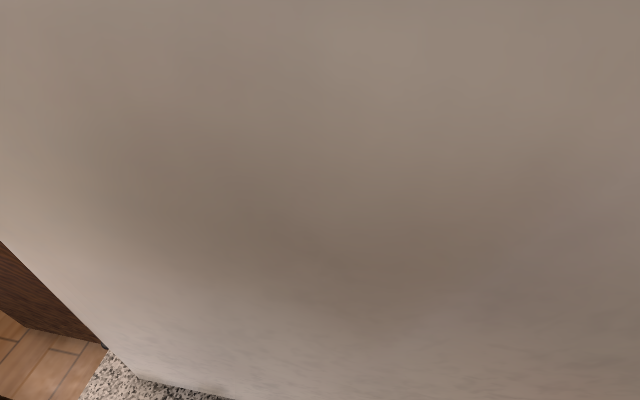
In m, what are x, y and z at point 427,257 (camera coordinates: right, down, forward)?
(0.069, 0.037, 0.184)

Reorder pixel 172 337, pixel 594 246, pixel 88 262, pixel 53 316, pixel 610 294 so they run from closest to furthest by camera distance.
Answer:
pixel 594 246, pixel 610 294, pixel 88 262, pixel 172 337, pixel 53 316

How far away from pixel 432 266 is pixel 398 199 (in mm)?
66

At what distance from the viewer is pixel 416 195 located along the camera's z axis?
14.9 cm

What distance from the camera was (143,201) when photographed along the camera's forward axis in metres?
0.186

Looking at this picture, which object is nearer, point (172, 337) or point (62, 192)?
point (62, 192)

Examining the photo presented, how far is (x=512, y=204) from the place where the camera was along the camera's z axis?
14.4 centimetres

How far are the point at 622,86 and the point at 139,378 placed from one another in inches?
33.15

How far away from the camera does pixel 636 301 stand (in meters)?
0.184

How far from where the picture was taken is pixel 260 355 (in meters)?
0.381

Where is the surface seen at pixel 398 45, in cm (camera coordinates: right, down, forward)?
(2.8, -5.5, 10.2)

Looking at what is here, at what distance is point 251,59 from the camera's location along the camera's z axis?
113 millimetres

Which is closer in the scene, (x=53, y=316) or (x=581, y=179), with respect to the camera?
(x=581, y=179)

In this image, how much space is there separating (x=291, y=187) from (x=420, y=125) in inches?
2.88

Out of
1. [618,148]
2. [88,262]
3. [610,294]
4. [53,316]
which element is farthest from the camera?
[53,316]

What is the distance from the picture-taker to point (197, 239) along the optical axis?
0.682 feet

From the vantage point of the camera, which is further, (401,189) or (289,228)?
(289,228)

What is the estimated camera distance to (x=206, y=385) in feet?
1.879

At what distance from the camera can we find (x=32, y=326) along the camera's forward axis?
1.349 metres

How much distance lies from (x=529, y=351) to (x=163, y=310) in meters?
0.367

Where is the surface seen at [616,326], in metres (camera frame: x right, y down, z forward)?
(0.216, 0.092, 0.208)

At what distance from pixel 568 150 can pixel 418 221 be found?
72mm

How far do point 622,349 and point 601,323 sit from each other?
0.054m
